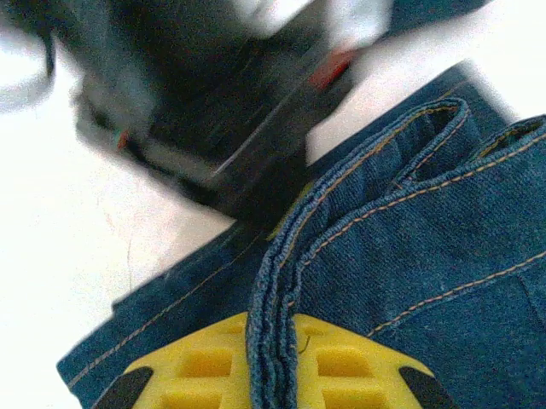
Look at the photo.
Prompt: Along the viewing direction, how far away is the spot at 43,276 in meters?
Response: 0.187 m

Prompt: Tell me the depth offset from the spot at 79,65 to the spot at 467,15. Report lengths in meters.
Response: 0.166 m

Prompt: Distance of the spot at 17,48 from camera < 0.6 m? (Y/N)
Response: Y

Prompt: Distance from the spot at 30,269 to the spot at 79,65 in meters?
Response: 0.151 m

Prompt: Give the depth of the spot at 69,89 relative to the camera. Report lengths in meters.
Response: 0.235 m

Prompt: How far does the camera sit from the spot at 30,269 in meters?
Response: 0.189 m

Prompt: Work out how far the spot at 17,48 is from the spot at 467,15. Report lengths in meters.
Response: 0.343 m

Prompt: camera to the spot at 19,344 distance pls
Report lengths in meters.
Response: 0.174 m

